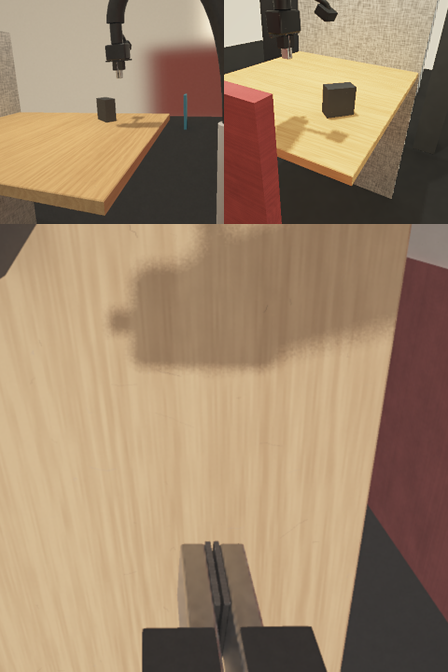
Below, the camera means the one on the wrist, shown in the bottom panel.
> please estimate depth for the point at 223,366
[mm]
Its depth is about 321 millimeters.
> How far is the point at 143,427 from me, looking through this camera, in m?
Close to 0.334 meters.
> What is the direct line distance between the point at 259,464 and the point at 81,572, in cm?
Roughly 16.9 centimeters.
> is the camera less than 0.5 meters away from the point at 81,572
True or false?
True
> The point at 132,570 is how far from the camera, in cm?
Somewhere near 39.3 centimeters.
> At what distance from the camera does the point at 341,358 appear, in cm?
Roughly 33.0 centimeters from the viewpoint.
